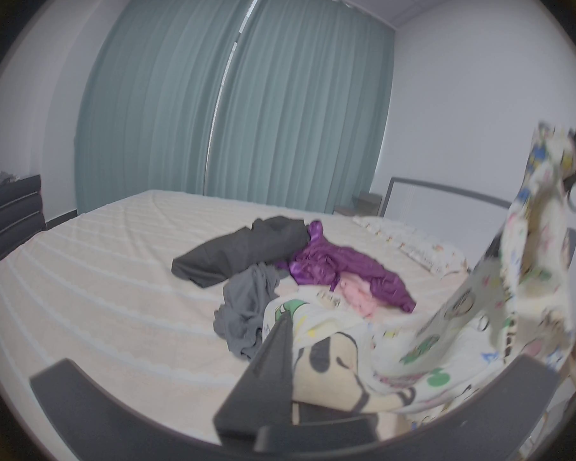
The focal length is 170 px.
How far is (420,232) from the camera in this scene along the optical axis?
89.7cm

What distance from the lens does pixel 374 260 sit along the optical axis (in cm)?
42.8

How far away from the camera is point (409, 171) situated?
1.17 meters

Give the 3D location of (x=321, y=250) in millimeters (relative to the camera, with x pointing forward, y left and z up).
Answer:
(456, -94, -56)

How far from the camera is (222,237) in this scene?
1.151 feet

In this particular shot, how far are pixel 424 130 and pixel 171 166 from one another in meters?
2.17

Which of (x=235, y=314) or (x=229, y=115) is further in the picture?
(x=229, y=115)

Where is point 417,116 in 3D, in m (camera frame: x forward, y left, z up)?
(1.019, -1.136, 1.013)

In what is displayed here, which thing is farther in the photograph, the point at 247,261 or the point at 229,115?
the point at 229,115

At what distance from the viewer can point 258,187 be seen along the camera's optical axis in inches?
56.43

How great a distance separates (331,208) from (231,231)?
52.78 inches

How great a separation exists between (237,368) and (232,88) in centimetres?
169.4

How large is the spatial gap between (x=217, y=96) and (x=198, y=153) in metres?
0.51

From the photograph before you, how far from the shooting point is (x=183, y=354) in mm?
173

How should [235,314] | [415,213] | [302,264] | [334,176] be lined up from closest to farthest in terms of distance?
[235,314] → [302,264] → [415,213] → [334,176]

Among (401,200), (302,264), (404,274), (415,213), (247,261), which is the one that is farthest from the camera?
(401,200)

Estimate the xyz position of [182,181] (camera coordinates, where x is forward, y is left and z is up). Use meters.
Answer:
(1.268, 0.927, 0.427)

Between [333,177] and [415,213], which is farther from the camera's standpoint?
[333,177]

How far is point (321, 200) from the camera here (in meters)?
1.62

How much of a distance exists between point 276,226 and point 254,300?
22.3cm

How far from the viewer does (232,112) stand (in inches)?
45.60

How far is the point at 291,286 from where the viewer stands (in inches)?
15.16

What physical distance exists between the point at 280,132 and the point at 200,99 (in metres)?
0.74
